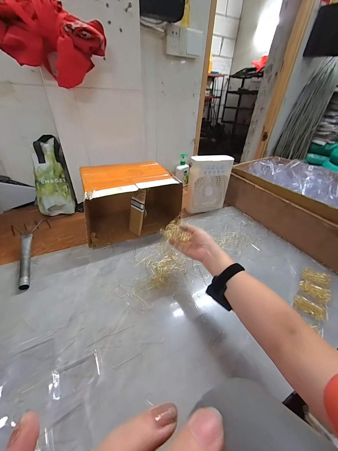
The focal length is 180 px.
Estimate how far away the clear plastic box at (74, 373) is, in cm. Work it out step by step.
Edge pixels: (48, 390), (100, 365)
Real span ≈ 11.0 cm
Span in pixels = √((100 - 48)² + (390 - 365)²) = 58 px
Depth = focal length × real span / span in pixels = 180 × 11.0 / 58 = 34.1 cm
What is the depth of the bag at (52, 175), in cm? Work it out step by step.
Edge pixels: (42, 135), (59, 214)
Real span ≈ 34.0 cm
Span in pixels = √((59 - 42)² + (214 - 135)²) = 81 px
Depth = focal length × real span / span in pixels = 180 × 34.0 / 81 = 75.6 cm
